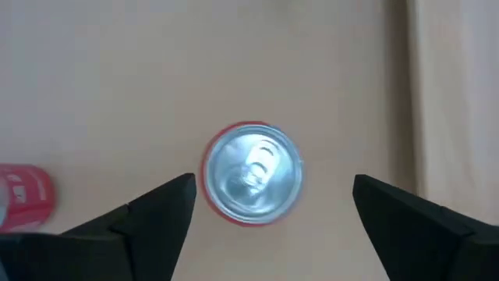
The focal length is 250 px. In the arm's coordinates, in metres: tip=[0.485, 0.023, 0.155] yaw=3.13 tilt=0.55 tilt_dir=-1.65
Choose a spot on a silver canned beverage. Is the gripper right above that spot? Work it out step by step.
Silver canned beverage: at (252, 164)
Going straight down, the gripper lands at: (268, 186)
Offset right in the picture ~ -0.008 m
Offset up in the picture ~ 0.012 m
Picture right, in the arm's axes = (cos(yaw), sin(yaw)) = (cos(3.13), sin(3.13)) = (-1.000, 0.012)
Picture up, in the arm's axes = (-sin(yaw), cos(yaw)) = (-0.012, -1.000)
Move = offset right * picture right + offset up * picture up = -0.008 * (-1.000, 0.012) + 0.012 * (-0.012, -1.000) = (0.008, -0.012) m
Target = tip + move = (0.485, 0.023) + (0.008, -0.012) = (0.493, 0.011) m
Length of the move = sqrt(0.008**2 + (-0.012)**2) = 0.014 m
Lined up (within 0.02 m)? 0.014 < 0.02, so yes
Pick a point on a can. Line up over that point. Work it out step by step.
Can: at (26, 186)
Going straight down, the gripper lands at: (268, 186)
Offset right in the picture ~ -0.194 m
Offset up in the picture ~ -0.001 m
Picture right, in the arm's axes = (cos(yaw), sin(yaw)) = (cos(3.13), sin(3.13)) = (-1.000, 0.012)
Picture up, in the arm's axes = (-sin(yaw), cos(yaw)) = (-0.012, -1.000)
Move = offset right * picture right + offset up * picture up = -0.194 * (-1.000, 0.012) + (-0.001) * (-0.012, -1.000) = (0.194, -0.001) m
Target = tip + move = (0.485, 0.023) + (0.194, -0.001) = (0.679, 0.022) m
Length of the move = sqrt(0.194**2 + (-0.001)**2) = 0.194 m
Already lined up (within 0.02 m)? 0.194 >= 0.02, so no
